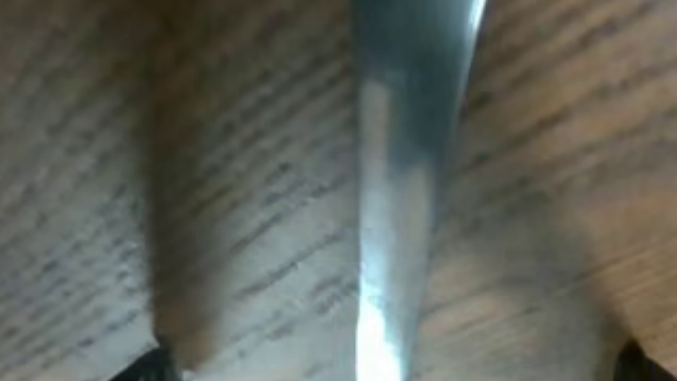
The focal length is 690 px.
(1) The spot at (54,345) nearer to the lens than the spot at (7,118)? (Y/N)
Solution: N
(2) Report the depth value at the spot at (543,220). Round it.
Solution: 3 in
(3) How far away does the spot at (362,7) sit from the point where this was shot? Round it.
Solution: 2 in
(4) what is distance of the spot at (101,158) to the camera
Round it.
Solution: 3 in
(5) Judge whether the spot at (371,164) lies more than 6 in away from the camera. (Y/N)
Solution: N
